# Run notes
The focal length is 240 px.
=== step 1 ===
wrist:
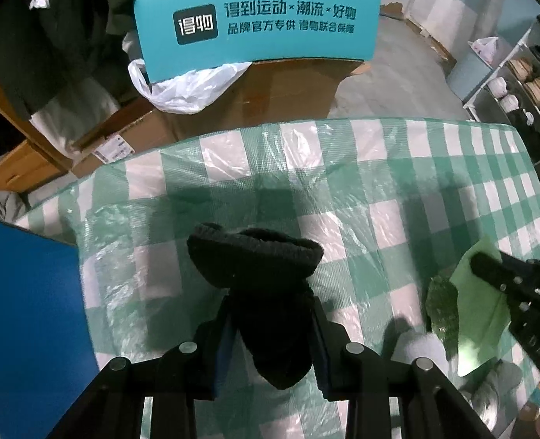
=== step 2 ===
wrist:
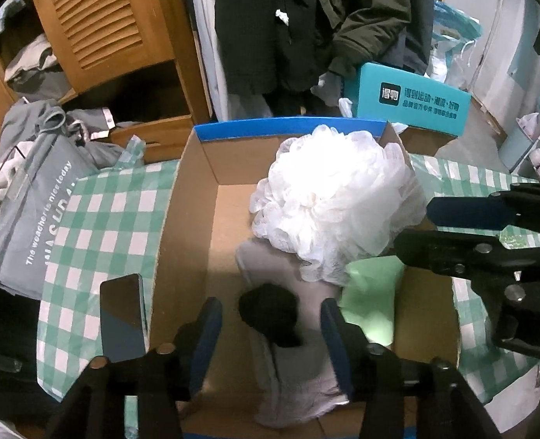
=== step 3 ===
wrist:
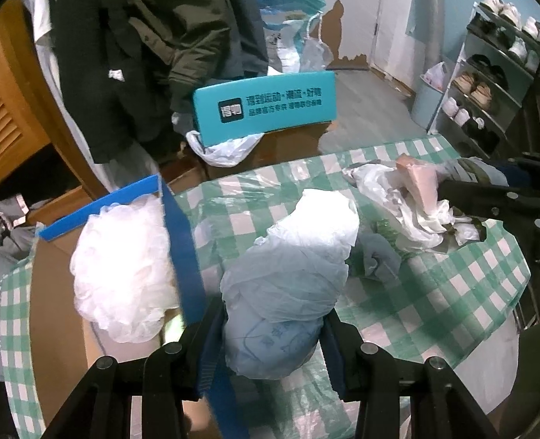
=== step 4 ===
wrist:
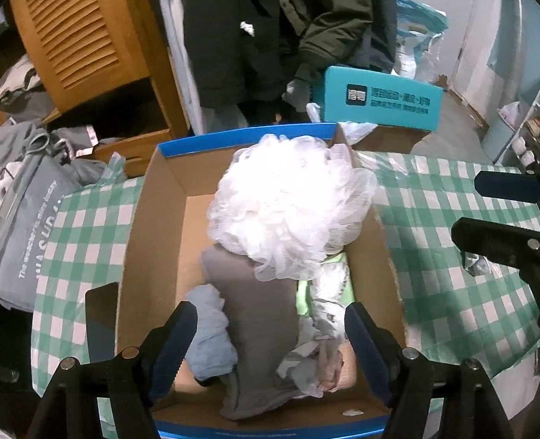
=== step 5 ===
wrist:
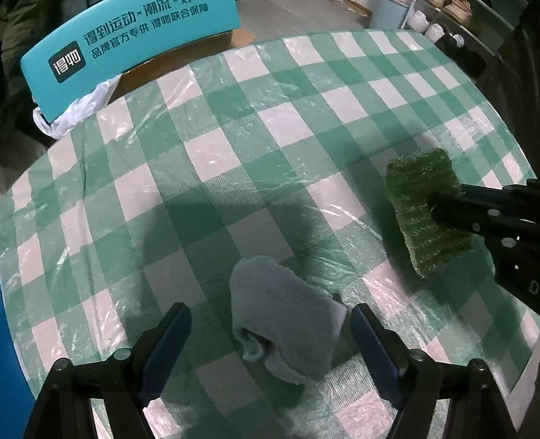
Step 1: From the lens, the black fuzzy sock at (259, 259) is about eighty-four millimetres away.
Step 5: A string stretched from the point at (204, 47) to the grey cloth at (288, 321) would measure four hundred twenty-seven millimetres.
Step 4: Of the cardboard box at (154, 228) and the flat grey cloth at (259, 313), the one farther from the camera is the cardboard box.
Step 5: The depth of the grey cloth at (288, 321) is eighty-eight millimetres.
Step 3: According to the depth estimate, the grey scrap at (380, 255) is two hundred seventy-five millimetres from the camera.
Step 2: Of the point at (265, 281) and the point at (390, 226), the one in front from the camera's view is the point at (390, 226).
